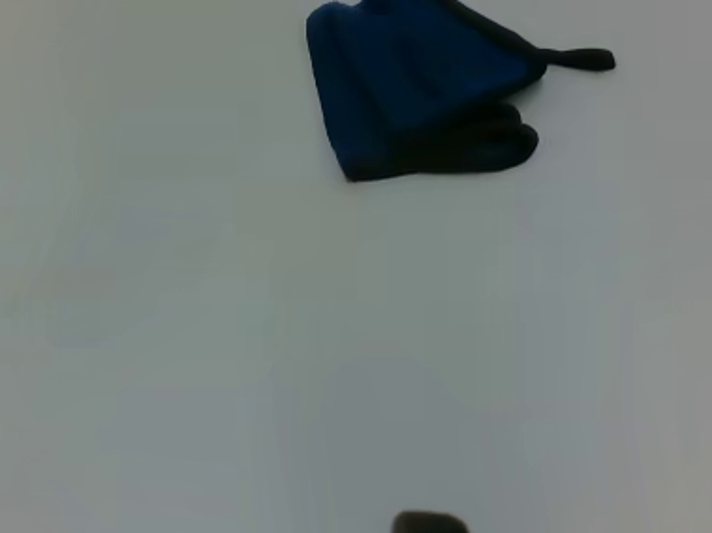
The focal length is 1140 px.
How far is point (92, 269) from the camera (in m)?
0.562
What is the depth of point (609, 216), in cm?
56.6
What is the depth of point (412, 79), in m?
0.605
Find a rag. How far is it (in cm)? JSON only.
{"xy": [416, 74], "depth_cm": 60.8}
